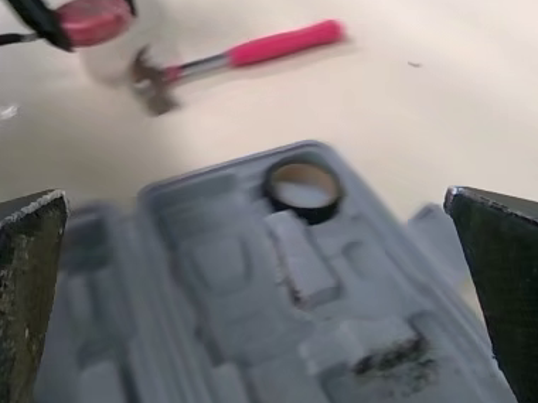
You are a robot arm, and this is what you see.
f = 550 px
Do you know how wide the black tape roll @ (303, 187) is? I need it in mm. The black tape roll @ (303, 187) measures 42 millimetres across.
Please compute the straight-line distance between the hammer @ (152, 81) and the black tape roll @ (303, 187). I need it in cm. Between the hammer @ (152, 81) and the black tape roll @ (303, 187), the distance is 15.8 centimetres.
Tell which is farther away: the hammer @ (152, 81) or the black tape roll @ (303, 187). Between the hammer @ (152, 81) and the black tape roll @ (303, 187), the one lying at greater depth is the hammer.
